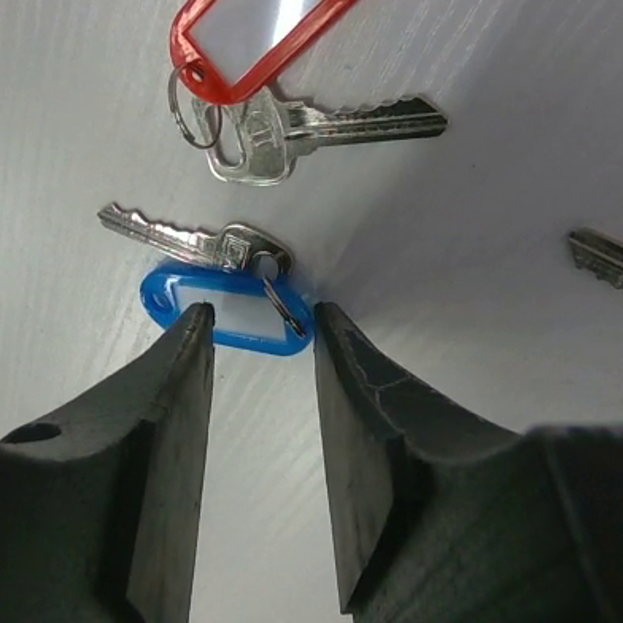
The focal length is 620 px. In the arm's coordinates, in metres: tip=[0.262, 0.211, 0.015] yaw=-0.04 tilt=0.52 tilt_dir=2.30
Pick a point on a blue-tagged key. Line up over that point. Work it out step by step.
Blue-tagged key: at (263, 317)
Going straight down, the gripper lands at: (270, 303)
Gap right in the image: about -0.003 m
Gap up in the image: about -0.007 m
Image right, in the arm's axes = (cos(yaw), sin(yaw)) = (cos(-0.04), sin(-0.04)) = (0.999, -0.040)
Image up, in the arm's axes = (-sin(yaw), cos(yaw)) = (0.040, 0.999)
Move = gap right * image right + gap up * image up = -0.003 * (0.999, -0.040) + (-0.007) * (0.040, 0.999) = (-0.003, -0.007) m
New position = tip + move = (0.262, 0.211) + (-0.003, -0.007) = (0.259, 0.204) m
Length of the move = sqrt((-0.003)^2 + (-0.007)^2) = 0.008 m
Lined up to begin with (within 0.02 m)? 0.008 < 0.02, so yes
